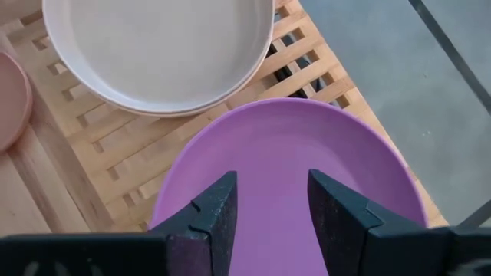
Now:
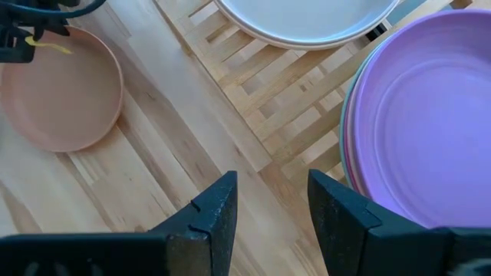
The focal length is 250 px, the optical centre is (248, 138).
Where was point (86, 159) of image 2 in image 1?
out of view
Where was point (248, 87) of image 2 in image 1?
[99, 148]
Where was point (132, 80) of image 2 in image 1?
[32, 107]
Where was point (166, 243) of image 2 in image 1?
on the gripper
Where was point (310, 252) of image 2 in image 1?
out of view
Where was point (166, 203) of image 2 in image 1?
hidden
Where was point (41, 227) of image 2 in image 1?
out of view
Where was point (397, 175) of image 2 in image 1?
hidden
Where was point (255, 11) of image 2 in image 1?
[111, 72]
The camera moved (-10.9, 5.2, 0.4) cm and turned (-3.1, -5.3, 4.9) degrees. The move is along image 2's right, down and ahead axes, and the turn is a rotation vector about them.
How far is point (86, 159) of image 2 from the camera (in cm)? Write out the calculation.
Match in image 1: out of view, so can't triangulate
Estimated depth ≈ 38.5 cm
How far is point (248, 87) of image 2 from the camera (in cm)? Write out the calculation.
Match in image 1: (99, 148)
Lens distortion: small
Without the rotation = (99, 148) rotated by (3.1, 5.3, -4.9) degrees = (130, 145)
Parallax in x = 130 - 248 = -118 px
Pixels from centre = 130 - 248 = -118 px
Depth = (focal length * move right - pixels from centre * move ahead) / parallax = (250 * (-10.9) - (-118) * 0.4) / (-118) = (-2725 - (-47.2)) / (-118) = -2677.8 / (-118) = 22.7 cm
